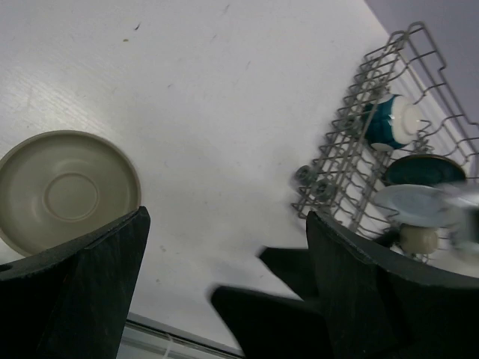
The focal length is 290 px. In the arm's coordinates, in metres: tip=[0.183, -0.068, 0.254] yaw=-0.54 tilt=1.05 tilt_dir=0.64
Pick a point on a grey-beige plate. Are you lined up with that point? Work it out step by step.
Grey-beige plate: pixel (69, 182)
Where the gripper would land if lowered vertically: (122, 202)
Gap right in the picture ≈ -0.057 m
Gap up in the picture ≈ 0.021 m
Picture right, in the arm's axes = (cos(yaw), sin(yaw)) = (cos(-0.54), sin(-0.54)) = (0.858, -0.514)
Picture up, in the arm's axes = (-sin(yaw), cos(yaw)) = (0.514, 0.858)
Move = gap right × picture right + gap up × picture up = -0.057 × (0.858, -0.514) + 0.021 × (0.514, 0.858) = (-0.038, 0.047) m
Goal = tip + move = (0.183, -0.068) + (-0.038, 0.047) = (0.145, -0.021) m
Distance to move = √((-0.038)² + 0.047²) = 0.060 m
Lined up (within 0.02 m)? 0.060 ≥ 0.02, so no
